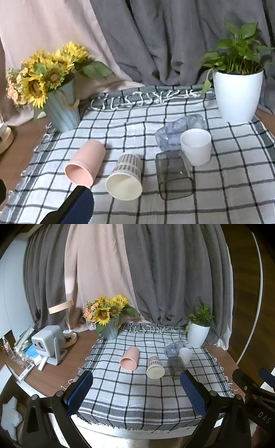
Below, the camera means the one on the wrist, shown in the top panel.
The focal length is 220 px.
Of the spot at column 55, row 218 and the white cup at column 196, row 141, the lower depth value goes to the spot at column 55, row 218.
The potted green plant at column 236, row 81 lies at roughly 50.5 cm from the camera.
The actual distance between the potted green plant at column 236, row 81 and the white cup at column 196, row 141 is close to 18.9 cm.
The depth of the spot at column 38, row 43 is 72.0 cm.
Looking through the camera, the spot at column 19, row 42 is about 70.2 cm away.
The spot at column 221, row 45 sits 48.8 cm from the camera.
